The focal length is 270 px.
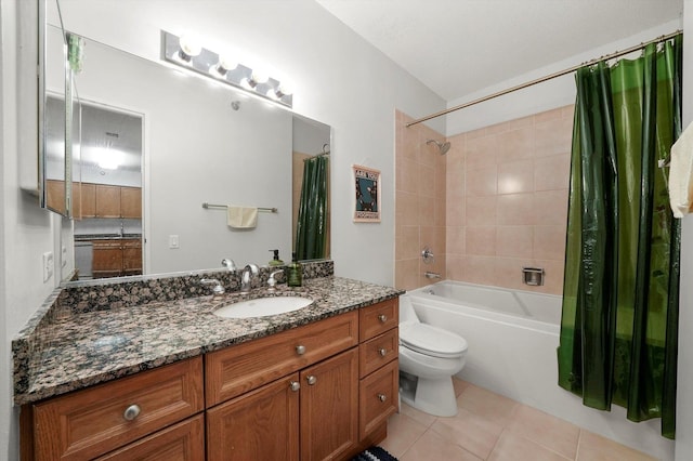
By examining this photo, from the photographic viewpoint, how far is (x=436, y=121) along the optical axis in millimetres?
2789

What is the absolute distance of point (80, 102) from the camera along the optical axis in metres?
1.01

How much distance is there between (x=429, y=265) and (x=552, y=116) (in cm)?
165

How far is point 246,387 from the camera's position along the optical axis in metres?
0.86

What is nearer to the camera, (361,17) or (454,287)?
(361,17)

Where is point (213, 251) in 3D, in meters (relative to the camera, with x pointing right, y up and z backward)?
(-0.64, -0.10, -1.32)

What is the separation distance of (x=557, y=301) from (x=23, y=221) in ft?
9.96

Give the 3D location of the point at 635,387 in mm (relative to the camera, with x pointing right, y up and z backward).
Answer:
(1467, -801, -1377)

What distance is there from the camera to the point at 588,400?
1.51 meters

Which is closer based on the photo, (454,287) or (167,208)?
(167,208)

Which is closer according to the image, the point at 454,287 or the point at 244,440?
the point at 244,440

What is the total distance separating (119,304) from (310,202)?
1.03m

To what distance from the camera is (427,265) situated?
8.64 ft

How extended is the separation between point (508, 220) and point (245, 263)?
2.33 m

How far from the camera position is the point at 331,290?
55.8 inches

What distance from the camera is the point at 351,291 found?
1393mm

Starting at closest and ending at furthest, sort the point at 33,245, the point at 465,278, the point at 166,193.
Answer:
the point at 33,245
the point at 166,193
the point at 465,278

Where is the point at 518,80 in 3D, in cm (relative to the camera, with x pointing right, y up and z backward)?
(159, 139, -250)

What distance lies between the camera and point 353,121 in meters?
1.94

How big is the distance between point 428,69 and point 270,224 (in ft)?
6.56

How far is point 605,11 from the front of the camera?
1738 mm

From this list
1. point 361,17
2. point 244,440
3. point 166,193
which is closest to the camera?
point 244,440

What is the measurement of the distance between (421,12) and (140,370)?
2300mm
